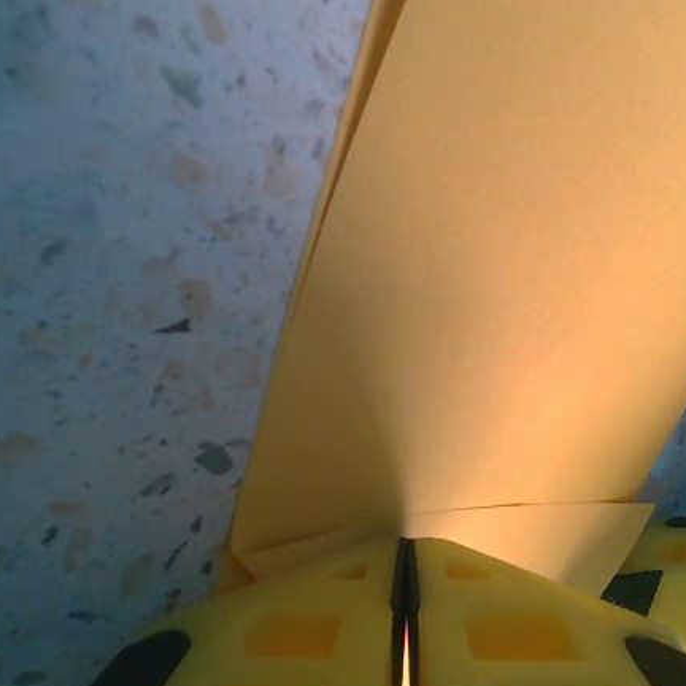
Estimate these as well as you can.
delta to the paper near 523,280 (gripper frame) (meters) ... right by 0.02, up by 0.04, forward by 0.01
